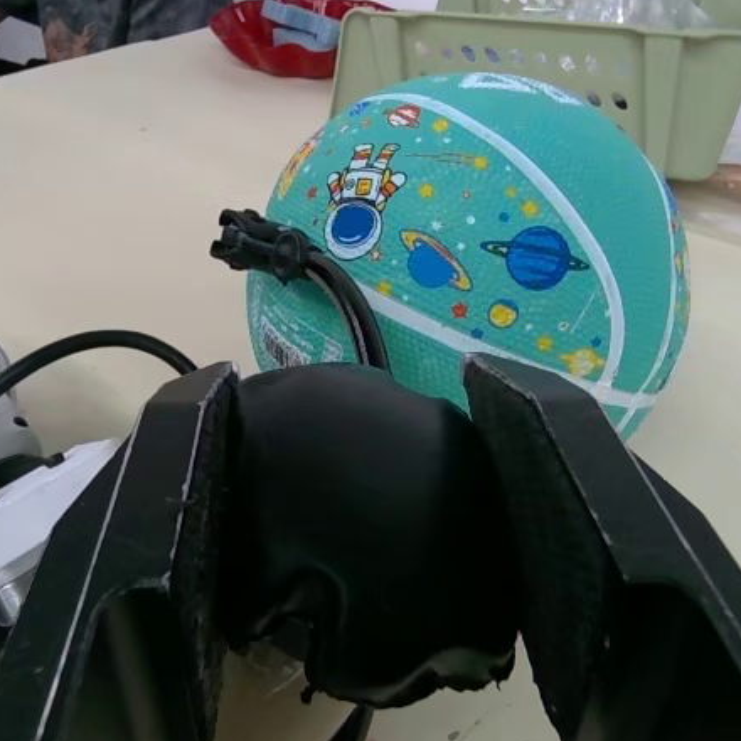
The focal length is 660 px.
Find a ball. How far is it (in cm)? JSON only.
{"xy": [497, 219], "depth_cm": 20.7}
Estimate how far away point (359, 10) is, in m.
0.535
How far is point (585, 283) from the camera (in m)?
0.204
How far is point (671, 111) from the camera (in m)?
0.460
